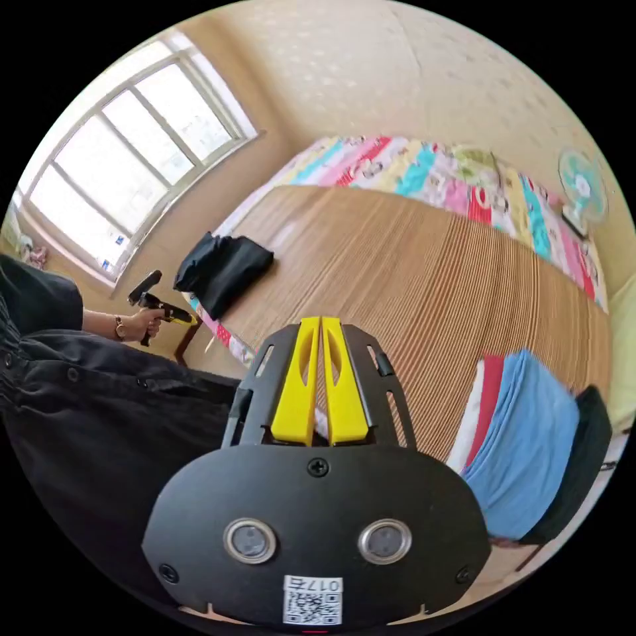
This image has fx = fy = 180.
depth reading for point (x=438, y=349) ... 406 millimeters
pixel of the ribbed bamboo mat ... (x=424, y=278)
